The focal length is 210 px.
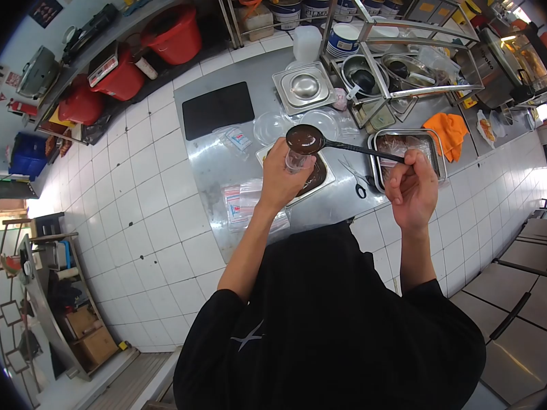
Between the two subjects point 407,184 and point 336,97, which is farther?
point 336,97

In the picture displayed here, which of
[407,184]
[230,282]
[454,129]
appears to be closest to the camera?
[407,184]

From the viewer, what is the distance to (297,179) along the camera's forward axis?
0.37m

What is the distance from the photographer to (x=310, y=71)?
609 mm

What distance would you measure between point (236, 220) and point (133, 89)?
1.82m

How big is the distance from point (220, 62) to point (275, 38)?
22.76 inches

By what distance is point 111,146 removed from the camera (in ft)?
5.42

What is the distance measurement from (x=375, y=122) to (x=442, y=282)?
1.87m

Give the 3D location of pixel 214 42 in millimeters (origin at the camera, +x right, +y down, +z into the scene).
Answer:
(-543, -1452, 1405)

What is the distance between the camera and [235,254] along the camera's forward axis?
16.36 inches

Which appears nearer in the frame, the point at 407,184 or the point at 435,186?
the point at 435,186

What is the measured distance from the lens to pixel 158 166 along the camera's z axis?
160.3 centimetres

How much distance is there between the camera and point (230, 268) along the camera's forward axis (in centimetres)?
41.6

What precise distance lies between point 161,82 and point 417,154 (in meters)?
2.18

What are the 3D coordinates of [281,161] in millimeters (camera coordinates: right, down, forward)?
(14, -76, 361)

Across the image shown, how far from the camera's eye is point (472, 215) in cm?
143.0

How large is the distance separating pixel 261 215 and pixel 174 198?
142.9 centimetres

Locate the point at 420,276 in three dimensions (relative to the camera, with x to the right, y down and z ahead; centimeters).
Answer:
(29.5, 14.5, 32.9)

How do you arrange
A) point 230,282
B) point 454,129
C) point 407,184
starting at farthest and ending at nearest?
point 454,129, point 230,282, point 407,184

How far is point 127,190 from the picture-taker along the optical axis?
5.242 ft

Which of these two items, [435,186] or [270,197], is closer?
[435,186]

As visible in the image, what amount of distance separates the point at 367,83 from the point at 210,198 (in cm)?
67.5

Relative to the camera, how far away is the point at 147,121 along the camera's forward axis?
1.61 m
